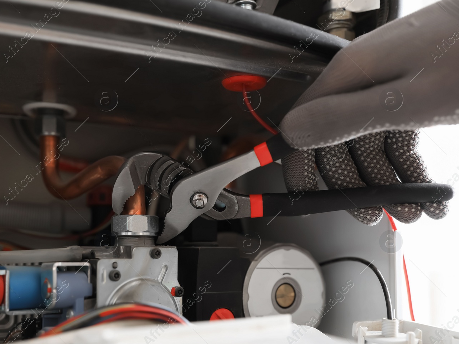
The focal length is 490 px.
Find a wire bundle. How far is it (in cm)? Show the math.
Location: (117, 316)
Opposite edges: (39, 336), (185, 319)
Size in pixels = sqrt((185 - 39)^2 + (336 - 319)^2) = 147 px
True size: about 8.4 cm
Depth = focal length * true size / size in pixels = 490 * 8.4 / 147 = 28.0 cm
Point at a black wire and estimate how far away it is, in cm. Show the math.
Location: (376, 274)
Opposite edges: (344, 256), (392, 313)
Size in pixels = sqrt((392 - 344)^2 + (313 - 256)^2) = 75 px
True size: about 6.6 cm
Depth = focal length * true size / size in pixels = 490 * 6.6 / 75 = 43.1 cm
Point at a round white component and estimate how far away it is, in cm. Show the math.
Location: (276, 288)
Opposite edges: (247, 272), (323, 299)
Size in pixels = sqrt((323 - 247)^2 + (299 - 272)^2) = 81 px
True size: about 7.5 cm
Depth = focal length * true size / size in pixels = 490 * 7.5 / 81 = 45.4 cm
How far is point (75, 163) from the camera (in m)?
0.572
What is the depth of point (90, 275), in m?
0.368
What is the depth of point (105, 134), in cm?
59.6
